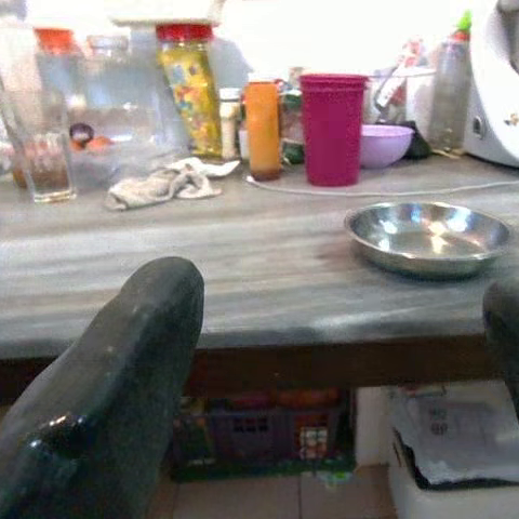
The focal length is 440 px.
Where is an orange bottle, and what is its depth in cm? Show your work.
Location: (263, 129)
Endpoints: (245, 131), (280, 130)
Size in pixels = √((280 - 245)² + (131 - 130)²) = 35 px
Real size ≈ 5.4 cm
Depth = focal length · real size / size in pixels = 440 · 5.4 / 35 = 67.9 cm
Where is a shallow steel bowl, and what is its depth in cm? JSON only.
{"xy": [429, 234], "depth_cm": 44.4}
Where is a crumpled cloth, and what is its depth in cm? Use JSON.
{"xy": [165, 182], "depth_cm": 62.0}
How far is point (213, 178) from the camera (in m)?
0.72
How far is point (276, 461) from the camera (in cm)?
102.5
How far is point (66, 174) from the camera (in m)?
0.62
